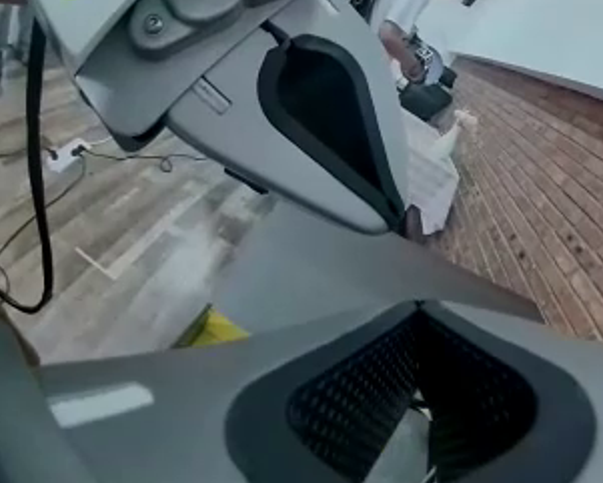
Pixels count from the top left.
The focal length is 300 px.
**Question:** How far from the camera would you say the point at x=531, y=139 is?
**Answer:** 107.0 cm

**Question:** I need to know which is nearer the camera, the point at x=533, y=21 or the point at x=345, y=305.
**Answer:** The point at x=345, y=305

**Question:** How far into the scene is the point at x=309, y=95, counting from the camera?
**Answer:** 14.9 cm

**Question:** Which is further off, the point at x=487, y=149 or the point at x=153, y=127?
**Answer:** The point at x=487, y=149

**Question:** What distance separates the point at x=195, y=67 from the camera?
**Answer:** 9.6 cm

